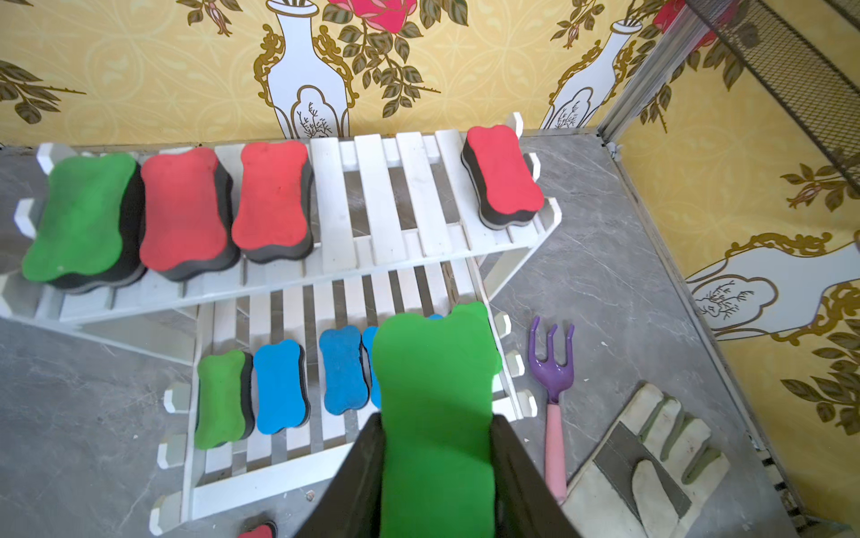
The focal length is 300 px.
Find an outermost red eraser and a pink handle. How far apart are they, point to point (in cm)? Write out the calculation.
Outermost red eraser: pixel (273, 219), depth ≈ 16.5 cm
Pink handle: pixel (553, 469), depth ≈ 38.6 cm
Offset across the image ≈ 36.7 cm
Depth offset = 38.6 − 16.5 = 22.1 cm
Total distance = √(offset across the image² + depth offset²) = √(36.7² + 22.1²) = 42.8 cm
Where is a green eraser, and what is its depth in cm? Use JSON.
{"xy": [225, 413], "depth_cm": 24.9}
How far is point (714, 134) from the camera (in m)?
0.531
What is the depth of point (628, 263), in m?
0.558
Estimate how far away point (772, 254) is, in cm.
47.0
